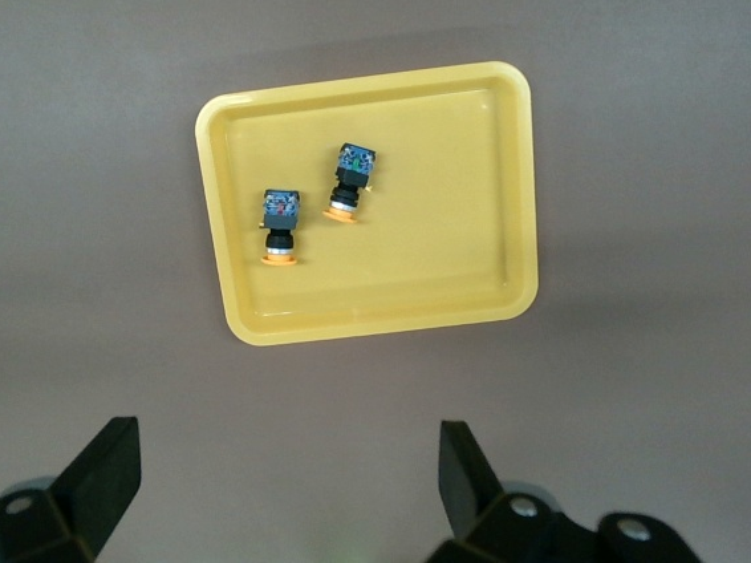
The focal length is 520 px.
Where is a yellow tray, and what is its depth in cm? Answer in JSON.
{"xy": [236, 314], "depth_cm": 54.8}
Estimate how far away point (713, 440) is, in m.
0.603
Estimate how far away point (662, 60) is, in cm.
51.8
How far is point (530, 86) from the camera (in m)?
0.526
